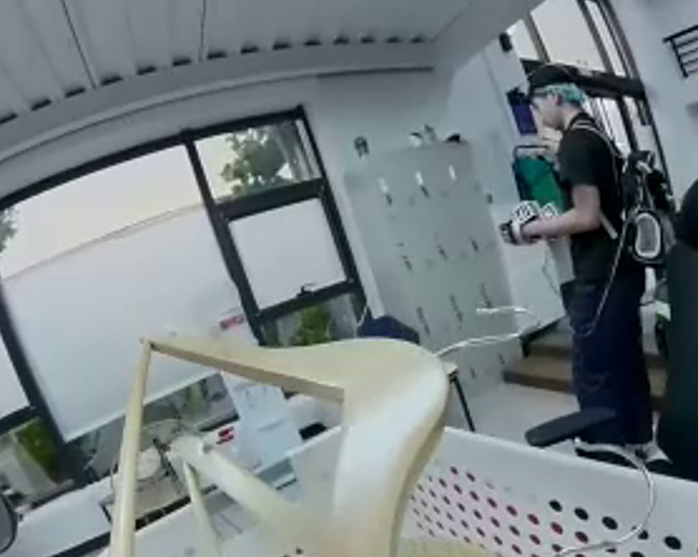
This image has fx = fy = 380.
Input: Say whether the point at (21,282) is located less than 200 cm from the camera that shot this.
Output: nope
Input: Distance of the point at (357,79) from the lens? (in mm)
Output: approx. 3190 mm
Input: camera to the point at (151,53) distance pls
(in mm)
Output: approx. 2309 mm
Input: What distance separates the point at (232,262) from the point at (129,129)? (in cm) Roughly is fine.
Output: approx. 124 cm
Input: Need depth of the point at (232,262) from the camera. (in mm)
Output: approx. 2902 mm
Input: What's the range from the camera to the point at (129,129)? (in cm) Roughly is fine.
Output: approx. 259 cm
